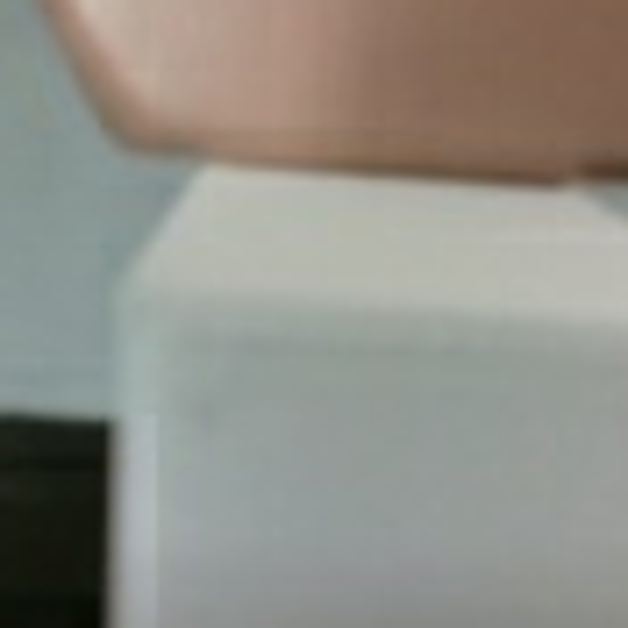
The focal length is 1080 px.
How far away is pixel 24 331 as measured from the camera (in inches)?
11.65

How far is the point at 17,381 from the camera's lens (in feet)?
0.98

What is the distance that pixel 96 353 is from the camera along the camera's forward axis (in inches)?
11.64

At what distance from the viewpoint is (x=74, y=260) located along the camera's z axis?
295 mm

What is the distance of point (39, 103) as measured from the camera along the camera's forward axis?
289 millimetres

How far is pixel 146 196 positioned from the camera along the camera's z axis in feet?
0.96

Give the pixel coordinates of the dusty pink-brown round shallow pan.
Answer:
[388, 32]
